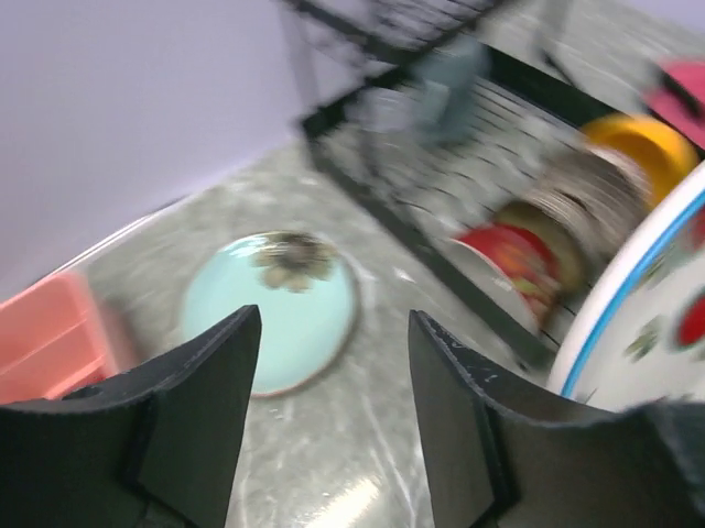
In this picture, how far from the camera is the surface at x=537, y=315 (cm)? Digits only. 34.7
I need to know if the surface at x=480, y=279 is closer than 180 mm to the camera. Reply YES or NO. NO
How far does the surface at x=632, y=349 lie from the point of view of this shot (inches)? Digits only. 7.2
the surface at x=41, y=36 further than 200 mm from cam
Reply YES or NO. YES
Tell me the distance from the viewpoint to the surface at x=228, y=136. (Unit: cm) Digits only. 58.6
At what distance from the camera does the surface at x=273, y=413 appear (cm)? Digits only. 43.1
